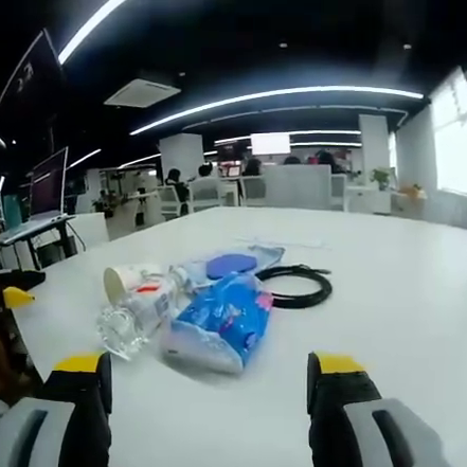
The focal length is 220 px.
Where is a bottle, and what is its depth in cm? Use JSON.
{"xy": [135, 316], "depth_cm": 24.9}
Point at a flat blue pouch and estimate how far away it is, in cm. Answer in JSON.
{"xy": [236, 262], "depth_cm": 44.3}
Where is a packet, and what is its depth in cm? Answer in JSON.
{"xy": [217, 324], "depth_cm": 20.8}
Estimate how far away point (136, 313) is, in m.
0.251
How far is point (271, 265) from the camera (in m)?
0.424
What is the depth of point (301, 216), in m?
0.909
